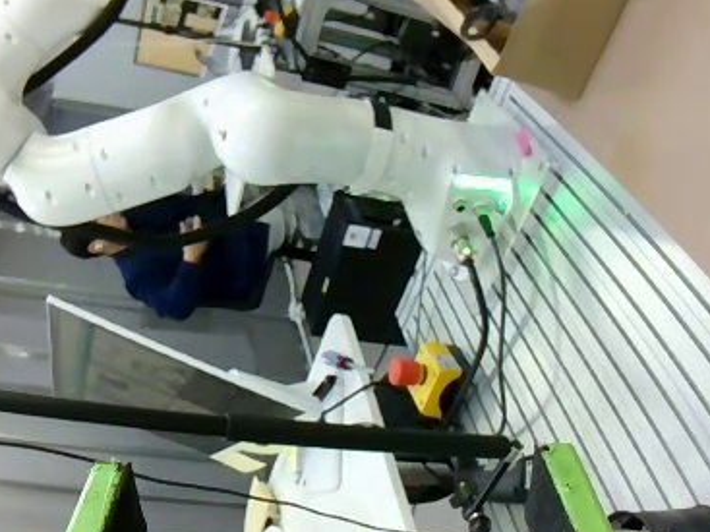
Depth reading at the spot at column 103, row 370? Round it. -> 0.89 m
Tell me the distance from the viewpoint to the spot at column 300, row 26. Round it. -> 2.24 m
Find the depth of the spot at column 337, row 295. Round it. -> 2.44 m
From where this photo was taken, how far away is the spot at column 521, row 401? Round it. -> 0.83 m
